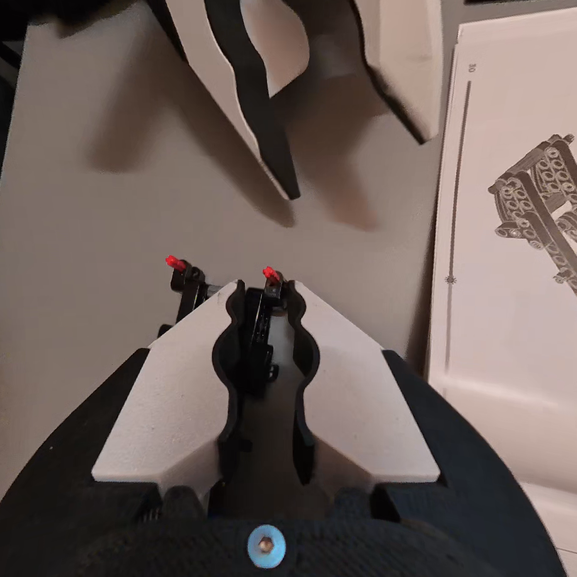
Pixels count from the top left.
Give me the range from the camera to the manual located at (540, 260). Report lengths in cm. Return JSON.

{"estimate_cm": 13.3}

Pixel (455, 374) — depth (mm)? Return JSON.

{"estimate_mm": 118}

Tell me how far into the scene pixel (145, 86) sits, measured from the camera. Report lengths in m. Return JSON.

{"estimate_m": 0.210}

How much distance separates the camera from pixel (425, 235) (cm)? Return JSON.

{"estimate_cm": 15.5}

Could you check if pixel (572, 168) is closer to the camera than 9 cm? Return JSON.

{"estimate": false}

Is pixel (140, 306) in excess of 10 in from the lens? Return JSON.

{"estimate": false}

